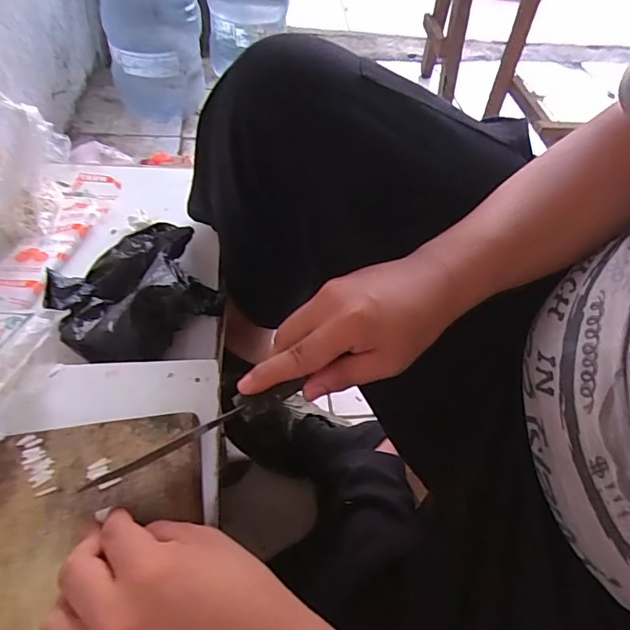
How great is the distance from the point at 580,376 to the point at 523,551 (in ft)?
0.764

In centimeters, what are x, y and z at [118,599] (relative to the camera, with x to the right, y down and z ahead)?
(-10.2, 14.8, 25.2)

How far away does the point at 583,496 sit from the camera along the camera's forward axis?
0.316 m

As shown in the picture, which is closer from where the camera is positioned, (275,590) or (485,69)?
(275,590)

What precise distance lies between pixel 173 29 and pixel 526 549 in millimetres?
1301

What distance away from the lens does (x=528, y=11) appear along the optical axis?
113.8cm

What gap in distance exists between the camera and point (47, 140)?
60.0 centimetres

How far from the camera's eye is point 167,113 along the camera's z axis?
1334 mm

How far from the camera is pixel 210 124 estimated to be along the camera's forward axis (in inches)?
18.86

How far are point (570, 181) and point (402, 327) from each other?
18.0 centimetres

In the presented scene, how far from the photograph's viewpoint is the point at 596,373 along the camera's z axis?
31.6 centimetres

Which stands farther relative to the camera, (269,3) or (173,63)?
(269,3)

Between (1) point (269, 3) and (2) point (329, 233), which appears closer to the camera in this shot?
(2) point (329, 233)

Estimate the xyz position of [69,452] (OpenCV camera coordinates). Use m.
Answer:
(-0.183, 0.102, 0.362)

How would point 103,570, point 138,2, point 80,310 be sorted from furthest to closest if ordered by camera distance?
point 138,2 > point 80,310 > point 103,570

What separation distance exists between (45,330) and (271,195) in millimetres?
267

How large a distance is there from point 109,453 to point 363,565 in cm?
28.6

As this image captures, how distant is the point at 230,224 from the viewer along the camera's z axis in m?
0.573

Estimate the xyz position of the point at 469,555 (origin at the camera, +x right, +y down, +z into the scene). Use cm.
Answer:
(15.2, 23.6, 47.8)

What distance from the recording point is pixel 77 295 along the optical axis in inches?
20.43

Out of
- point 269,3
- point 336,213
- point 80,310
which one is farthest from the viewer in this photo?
point 269,3

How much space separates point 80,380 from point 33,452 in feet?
0.246

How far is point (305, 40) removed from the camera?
16.23 inches
